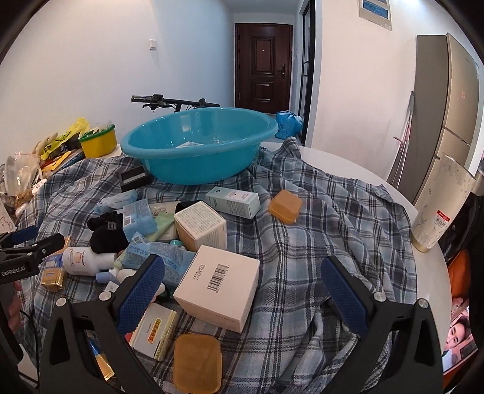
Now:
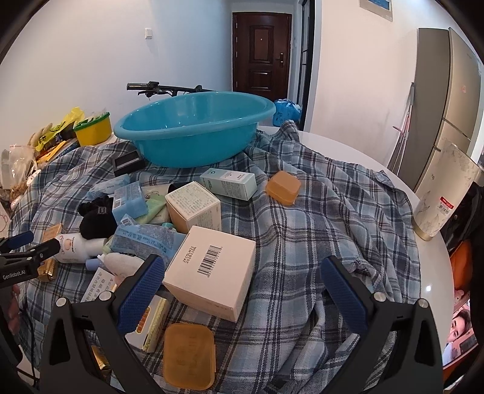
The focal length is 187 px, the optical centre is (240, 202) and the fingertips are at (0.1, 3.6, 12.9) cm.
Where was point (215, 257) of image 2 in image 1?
[222, 275]
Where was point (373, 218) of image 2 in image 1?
[371, 233]
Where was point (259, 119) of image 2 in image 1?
[263, 139]
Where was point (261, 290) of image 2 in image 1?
[264, 304]
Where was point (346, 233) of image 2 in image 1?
[345, 249]
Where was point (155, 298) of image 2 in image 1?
[165, 311]
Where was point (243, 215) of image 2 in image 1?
[248, 232]
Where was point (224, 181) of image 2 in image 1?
[229, 200]
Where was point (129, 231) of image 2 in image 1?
[141, 248]
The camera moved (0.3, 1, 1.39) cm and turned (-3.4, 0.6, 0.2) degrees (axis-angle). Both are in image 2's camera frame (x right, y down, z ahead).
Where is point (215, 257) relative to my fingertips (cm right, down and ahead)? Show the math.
Match in image 1: (222, 275)
Lens distortion: small
With the camera's turn undone = (222, 275) rotated by (3.4, -0.6, -0.2) degrees = (221, 263)
Parallax in x = 221 − 215 = 6 px, too small to triangulate
Depth ≈ 13.4 cm
Right of the camera ≈ -1.9 cm
Down from the camera ≈ 4.1 cm
Offset = (right, down, depth) − fingertips = (-1.9, 4.1, 13.4) − (0.1, 3.6, 12.9) = (-2.0, 0.5, 0.5) cm
Between the fingers? maybe
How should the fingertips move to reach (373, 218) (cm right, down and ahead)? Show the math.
Match in image 1: (371, 233)
Lens distortion: too large to triangulate
Depth ≈ 23.7 cm
Right of the camera ≈ 20.7 cm
Down from the camera ≈ 2.5 cm
Offset = (right, down, depth) − fingertips = (20.7, 2.5, 23.7) − (0.1, 3.6, 12.9) = (20.6, -1.1, 10.8) cm
Between the fingers? no
